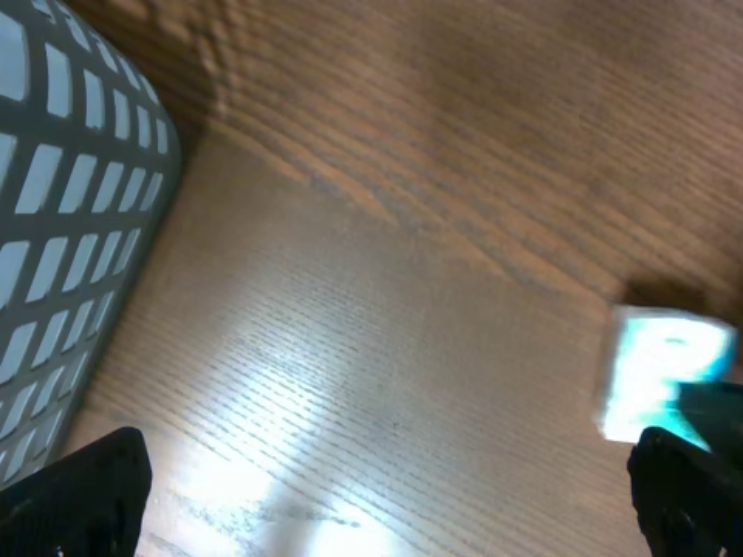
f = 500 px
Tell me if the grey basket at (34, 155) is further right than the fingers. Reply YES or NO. NO
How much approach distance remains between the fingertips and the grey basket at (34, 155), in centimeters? The grey basket at (34, 155): 8.4 cm.
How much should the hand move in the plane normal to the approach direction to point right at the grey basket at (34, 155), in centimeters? Move 10.8 cm to the left and 3.9 cm up.
